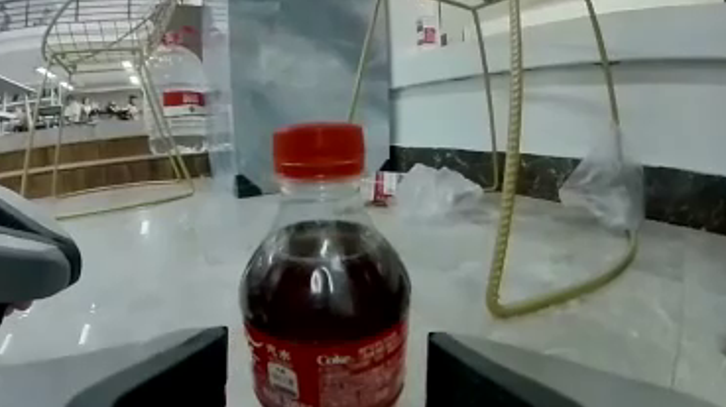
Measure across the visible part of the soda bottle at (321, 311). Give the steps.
Physical size ≈ 4.9 cm
Endpoints: (242, 311), (406, 311)
Size in the image = 406 - 242 = 164 px
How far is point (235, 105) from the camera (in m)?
0.705
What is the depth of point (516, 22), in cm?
23.3
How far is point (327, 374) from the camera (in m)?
0.076
